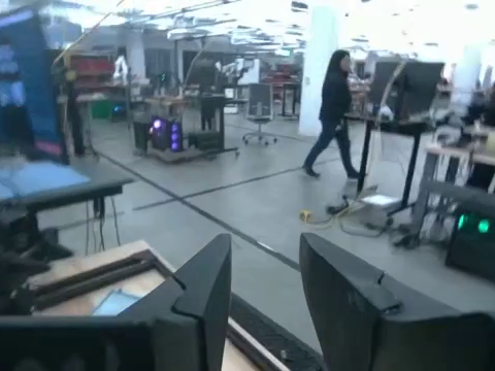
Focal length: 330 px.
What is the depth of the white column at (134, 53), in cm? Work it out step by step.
Real size ≈ 73.1 cm
Edges: (133, 31), (137, 77)
Size in the image = √((137 - 133)² + (77 - 31)²) = 46 px
Distance from the camera = focal length · real size / size in the image = 330 · 73.1 / 46 = 524.4 cm
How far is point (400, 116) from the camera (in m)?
2.924
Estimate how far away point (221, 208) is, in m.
3.348
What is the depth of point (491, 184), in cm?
257.2
